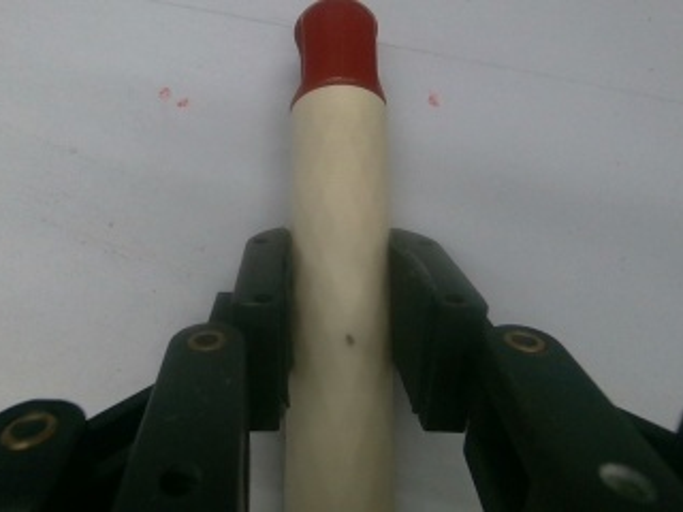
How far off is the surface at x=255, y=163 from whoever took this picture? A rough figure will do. 12 cm.
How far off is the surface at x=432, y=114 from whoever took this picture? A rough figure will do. 13 cm.
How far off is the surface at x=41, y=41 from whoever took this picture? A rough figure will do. 13 cm.
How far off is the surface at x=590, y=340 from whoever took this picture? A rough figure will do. 12 cm.
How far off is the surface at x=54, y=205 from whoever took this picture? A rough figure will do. 11 cm.
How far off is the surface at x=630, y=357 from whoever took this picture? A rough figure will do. 12 cm.
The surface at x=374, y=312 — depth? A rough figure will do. 9 cm.
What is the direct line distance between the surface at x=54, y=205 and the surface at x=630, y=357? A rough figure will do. 15 cm.
